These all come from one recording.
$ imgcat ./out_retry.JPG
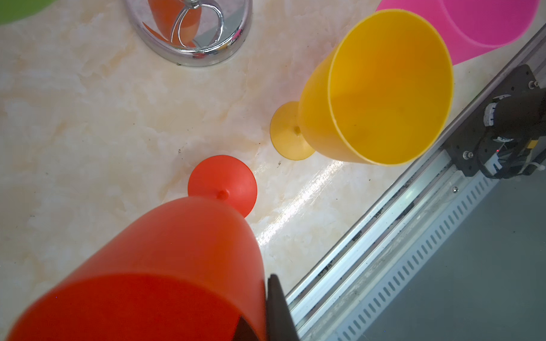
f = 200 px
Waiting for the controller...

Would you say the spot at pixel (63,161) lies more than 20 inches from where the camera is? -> No.
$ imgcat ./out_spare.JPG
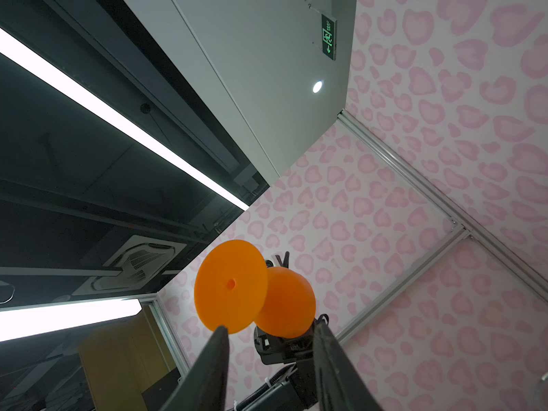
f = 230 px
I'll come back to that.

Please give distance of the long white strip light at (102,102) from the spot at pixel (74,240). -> About 67.9 inches.
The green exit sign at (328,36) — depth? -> About 74.5 inches.
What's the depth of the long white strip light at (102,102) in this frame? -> About 51.8 inches.
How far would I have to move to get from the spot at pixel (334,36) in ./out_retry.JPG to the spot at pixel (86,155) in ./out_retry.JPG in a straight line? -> About 13.7 inches.
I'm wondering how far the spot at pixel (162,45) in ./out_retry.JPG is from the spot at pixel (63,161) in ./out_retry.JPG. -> About 6.6 inches.
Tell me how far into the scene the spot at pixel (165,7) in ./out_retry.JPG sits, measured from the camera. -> About 8.6 inches.
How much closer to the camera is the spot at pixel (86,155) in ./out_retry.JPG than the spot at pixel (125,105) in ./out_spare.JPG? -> 71.5 inches.
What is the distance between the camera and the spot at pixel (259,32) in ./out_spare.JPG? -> About 66.5 inches.
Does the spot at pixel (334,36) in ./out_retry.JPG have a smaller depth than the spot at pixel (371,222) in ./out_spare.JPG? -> Yes.
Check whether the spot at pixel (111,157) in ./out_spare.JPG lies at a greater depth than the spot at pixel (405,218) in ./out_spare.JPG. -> Yes.
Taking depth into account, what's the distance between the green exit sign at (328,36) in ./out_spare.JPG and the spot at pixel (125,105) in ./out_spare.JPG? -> About 72.3 inches.
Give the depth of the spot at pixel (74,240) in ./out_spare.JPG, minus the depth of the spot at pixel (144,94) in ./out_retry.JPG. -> 82.5 inches.
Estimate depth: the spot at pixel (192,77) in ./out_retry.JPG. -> About 9.6 inches.
